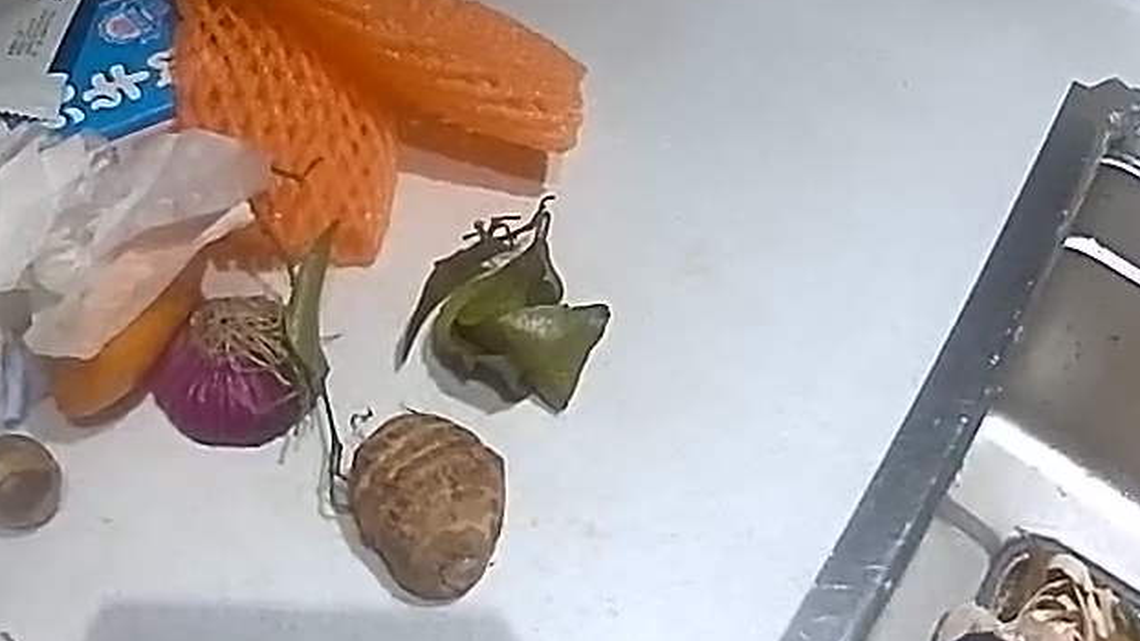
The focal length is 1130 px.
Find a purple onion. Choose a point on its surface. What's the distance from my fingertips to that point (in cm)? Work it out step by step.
Where the fingertips would meet: at (457, 640), depth ≈ 12.9 cm
Purple onion: at (231, 385), depth ≈ 28.7 cm
Ahead = object depth - fingertip depth = 28.7 - 12.9 = 15.8 cm
Right of the fingertips ≈ -5.7 cm
Down from the fingertips ≈ -2.2 cm
Total distance = √(ahead² + right² + down²) = √(15.8² + (-5.7)² + (-2.2)²) = 16.9 cm
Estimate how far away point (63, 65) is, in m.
0.321
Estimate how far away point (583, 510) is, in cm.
28.1
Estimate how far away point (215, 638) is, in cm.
25.7
